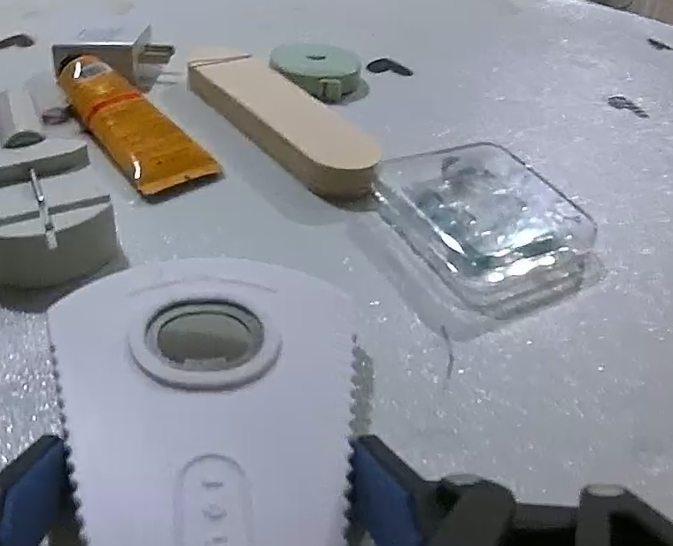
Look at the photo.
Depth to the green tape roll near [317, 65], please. 331 mm
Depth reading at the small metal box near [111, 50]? 311 mm
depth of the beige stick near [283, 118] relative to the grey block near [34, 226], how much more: 85 mm
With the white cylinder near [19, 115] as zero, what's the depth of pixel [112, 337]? -69 mm
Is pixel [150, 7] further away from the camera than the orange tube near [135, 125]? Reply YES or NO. YES
